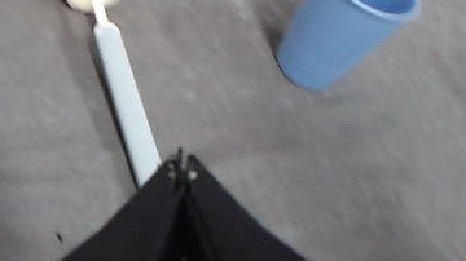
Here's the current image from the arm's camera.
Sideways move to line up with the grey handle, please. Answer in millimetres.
33 to the left

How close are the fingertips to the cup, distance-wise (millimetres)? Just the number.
336

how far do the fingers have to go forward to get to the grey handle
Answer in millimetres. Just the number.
245

